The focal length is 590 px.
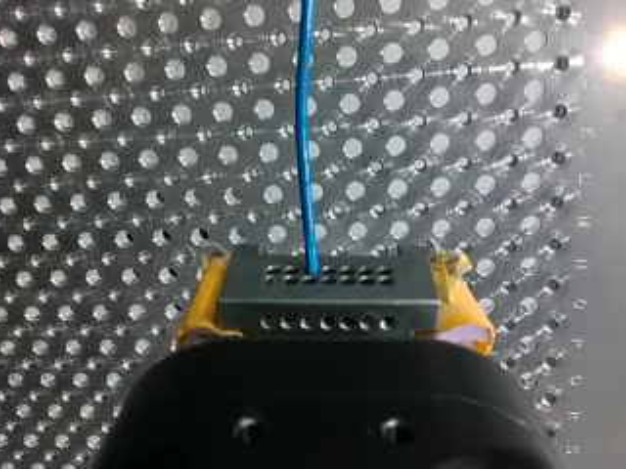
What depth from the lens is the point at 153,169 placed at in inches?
11.54

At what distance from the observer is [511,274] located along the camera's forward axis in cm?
30.2

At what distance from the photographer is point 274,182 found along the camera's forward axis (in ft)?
0.953

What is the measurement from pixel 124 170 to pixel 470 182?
172 mm

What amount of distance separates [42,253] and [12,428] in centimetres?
11.7

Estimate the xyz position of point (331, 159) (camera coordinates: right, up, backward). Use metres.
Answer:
(0.009, 0.036, -0.285)

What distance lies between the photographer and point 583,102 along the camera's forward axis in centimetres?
27.5

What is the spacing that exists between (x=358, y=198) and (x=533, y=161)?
86 mm

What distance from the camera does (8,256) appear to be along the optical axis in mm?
320

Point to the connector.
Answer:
[325, 298]

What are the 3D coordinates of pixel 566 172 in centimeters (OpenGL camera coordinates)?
(12.3, 3.0, -28.4)

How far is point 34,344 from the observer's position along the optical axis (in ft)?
1.088

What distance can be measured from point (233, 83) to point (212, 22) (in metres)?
0.028

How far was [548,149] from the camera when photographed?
0.283 meters

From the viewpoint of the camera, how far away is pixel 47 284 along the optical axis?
319 mm
